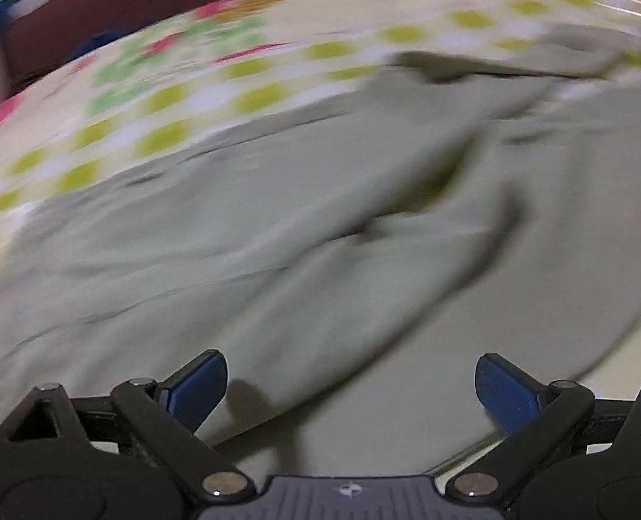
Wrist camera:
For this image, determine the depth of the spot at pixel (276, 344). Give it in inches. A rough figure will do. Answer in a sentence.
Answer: In camera coordinates, the spot at pixel (276, 344) has a depth of 7 in.
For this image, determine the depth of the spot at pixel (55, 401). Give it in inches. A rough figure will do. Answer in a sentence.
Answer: In camera coordinates, the spot at pixel (55, 401) has a depth of 3 in.
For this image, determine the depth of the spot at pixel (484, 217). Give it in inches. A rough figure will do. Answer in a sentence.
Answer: In camera coordinates, the spot at pixel (484, 217) has a depth of 9 in.
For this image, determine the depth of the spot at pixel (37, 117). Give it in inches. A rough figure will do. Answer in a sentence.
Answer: In camera coordinates, the spot at pixel (37, 117) has a depth of 25 in.
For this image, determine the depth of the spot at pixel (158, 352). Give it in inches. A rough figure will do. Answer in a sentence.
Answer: In camera coordinates, the spot at pixel (158, 352) has a depth of 8 in.
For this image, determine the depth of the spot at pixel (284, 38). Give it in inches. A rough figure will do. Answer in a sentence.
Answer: In camera coordinates, the spot at pixel (284, 38) has a depth of 22 in.
